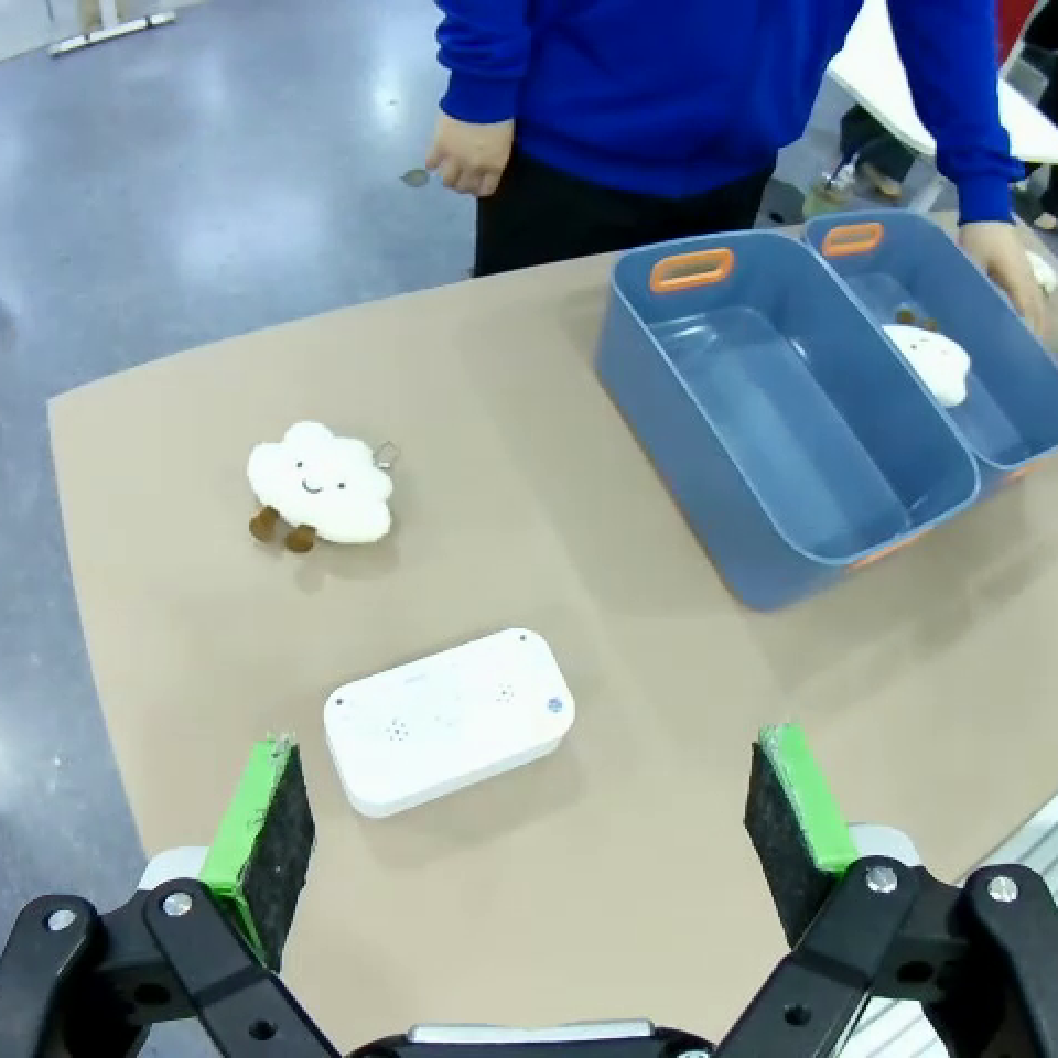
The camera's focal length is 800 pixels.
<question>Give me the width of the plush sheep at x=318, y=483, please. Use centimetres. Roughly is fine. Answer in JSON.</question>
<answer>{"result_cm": 9}</answer>
